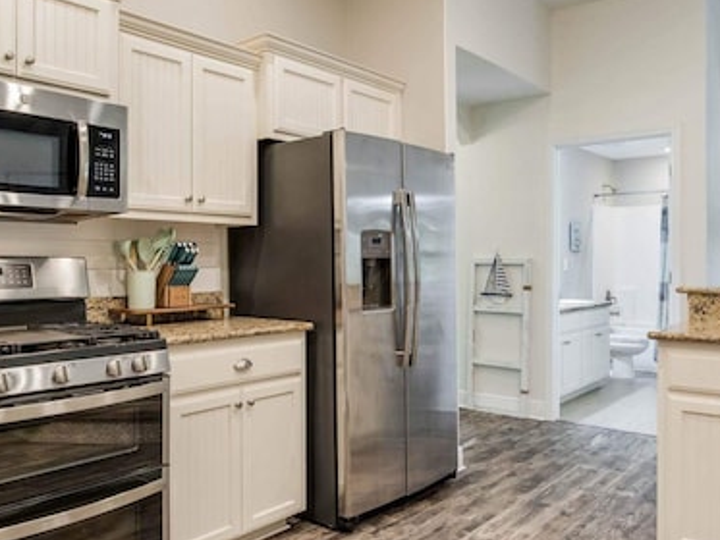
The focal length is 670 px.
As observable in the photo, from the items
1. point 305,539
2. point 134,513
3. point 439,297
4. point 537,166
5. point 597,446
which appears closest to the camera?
point 134,513

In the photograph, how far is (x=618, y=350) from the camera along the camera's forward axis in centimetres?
655

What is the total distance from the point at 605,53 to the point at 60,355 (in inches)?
169

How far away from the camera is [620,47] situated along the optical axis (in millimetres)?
4799

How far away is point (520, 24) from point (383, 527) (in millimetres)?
3454

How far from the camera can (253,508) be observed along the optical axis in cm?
279

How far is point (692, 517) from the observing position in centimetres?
252

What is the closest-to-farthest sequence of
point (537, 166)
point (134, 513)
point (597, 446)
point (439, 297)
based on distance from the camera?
point (134, 513) < point (439, 297) < point (597, 446) < point (537, 166)

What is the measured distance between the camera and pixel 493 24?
4.38 meters

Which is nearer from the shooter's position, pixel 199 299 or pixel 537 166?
pixel 199 299

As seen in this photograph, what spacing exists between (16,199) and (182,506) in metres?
1.25

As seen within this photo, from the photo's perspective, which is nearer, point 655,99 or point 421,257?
point 421,257

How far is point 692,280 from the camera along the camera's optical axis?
442 centimetres

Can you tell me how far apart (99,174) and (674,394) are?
230 centimetres

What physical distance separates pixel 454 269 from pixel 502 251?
175 cm

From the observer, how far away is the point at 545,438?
4.56 metres

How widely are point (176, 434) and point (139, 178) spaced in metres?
1.06

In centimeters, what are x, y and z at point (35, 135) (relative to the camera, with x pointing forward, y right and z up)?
(231, -112, 46)

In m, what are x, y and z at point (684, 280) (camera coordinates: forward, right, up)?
(4.44, 2.11, -0.07)

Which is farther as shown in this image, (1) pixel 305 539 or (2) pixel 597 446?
(2) pixel 597 446

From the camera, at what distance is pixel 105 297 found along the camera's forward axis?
2890mm

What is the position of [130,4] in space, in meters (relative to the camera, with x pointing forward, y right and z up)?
(3.08, -1.05, 1.21)

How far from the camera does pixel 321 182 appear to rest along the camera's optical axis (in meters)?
3.04
